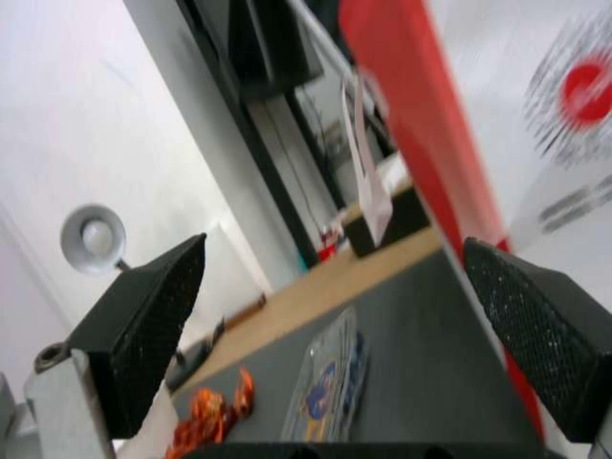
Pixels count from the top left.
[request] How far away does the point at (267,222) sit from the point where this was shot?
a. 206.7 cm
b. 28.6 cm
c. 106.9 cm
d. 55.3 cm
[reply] c. 106.9 cm
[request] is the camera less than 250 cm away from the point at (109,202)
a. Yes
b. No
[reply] a. Yes
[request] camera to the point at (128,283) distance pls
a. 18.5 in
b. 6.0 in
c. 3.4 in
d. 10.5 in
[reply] c. 3.4 in
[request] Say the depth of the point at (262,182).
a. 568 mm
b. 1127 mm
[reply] b. 1127 mm
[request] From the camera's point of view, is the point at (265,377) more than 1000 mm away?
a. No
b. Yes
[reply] a. No
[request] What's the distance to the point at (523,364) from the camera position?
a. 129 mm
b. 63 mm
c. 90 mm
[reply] c. 90 mm
